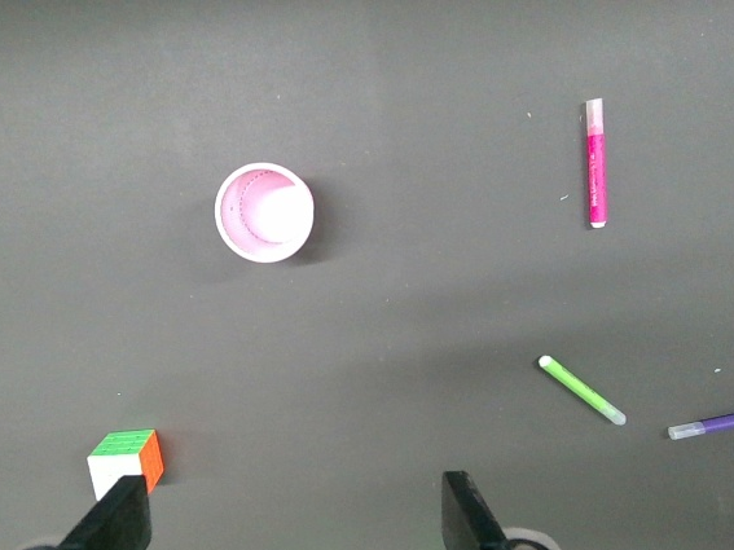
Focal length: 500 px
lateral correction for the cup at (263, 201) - Left
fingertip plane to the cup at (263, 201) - 39.8 cm
